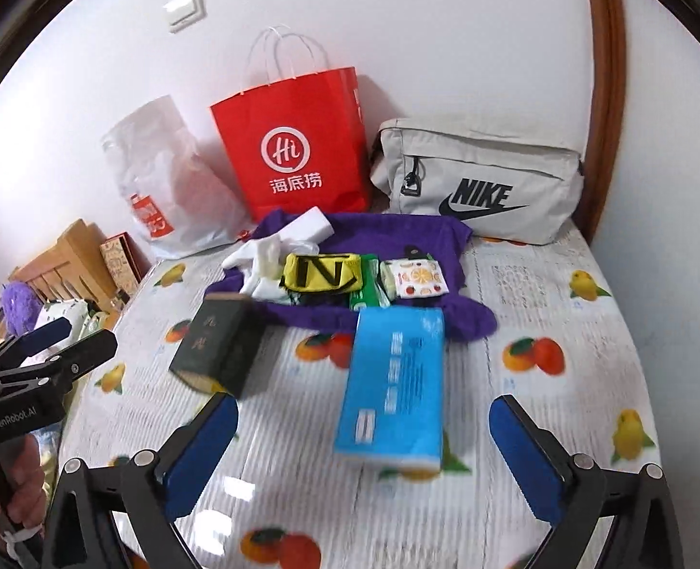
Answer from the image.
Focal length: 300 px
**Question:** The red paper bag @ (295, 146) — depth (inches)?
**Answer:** about 17.5 in

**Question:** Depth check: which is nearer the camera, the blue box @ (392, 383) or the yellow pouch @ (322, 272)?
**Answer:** the blue box

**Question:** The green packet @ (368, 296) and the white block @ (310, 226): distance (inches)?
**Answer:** about 6.2 in

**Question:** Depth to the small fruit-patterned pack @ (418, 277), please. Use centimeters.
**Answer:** about 36.2 cm

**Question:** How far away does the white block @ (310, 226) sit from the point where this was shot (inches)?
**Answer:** about 18.1 in

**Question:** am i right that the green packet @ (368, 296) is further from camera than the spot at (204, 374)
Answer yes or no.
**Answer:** yes

